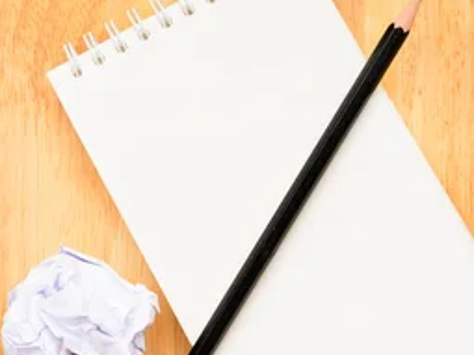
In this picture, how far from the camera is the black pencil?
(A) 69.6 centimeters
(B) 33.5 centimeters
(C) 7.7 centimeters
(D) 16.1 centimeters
A
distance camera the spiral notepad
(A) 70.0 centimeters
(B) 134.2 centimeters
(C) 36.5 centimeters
A
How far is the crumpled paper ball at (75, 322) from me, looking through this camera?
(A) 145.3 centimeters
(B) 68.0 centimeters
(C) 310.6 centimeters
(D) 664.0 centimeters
B
